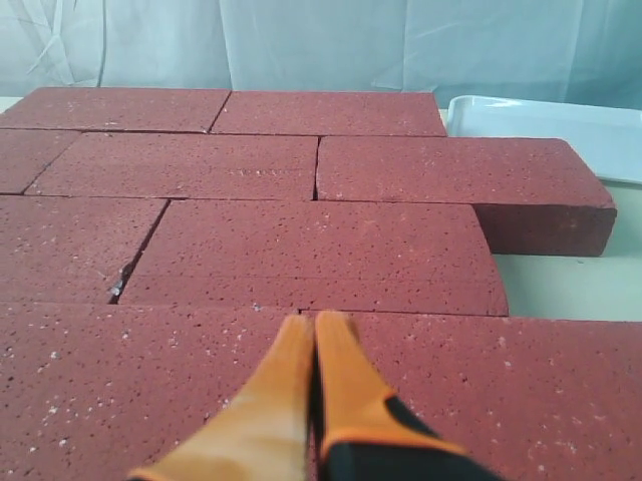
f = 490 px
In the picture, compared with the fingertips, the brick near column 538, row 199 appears higher.
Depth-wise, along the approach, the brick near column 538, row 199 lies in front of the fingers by 27.0 cm.
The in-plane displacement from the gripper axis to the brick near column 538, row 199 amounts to 17.7 cm right and 5.1 cm down.
